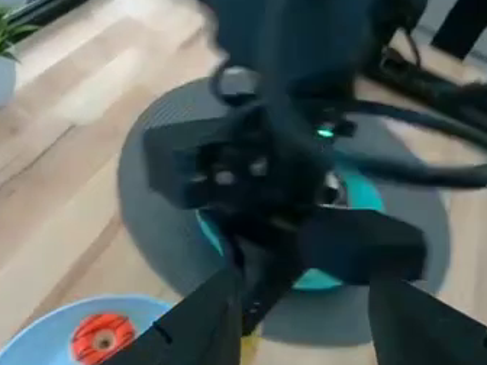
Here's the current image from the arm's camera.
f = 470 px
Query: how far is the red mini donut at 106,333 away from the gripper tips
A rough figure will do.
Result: About 0.28 metres.
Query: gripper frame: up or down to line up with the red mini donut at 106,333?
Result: Down.
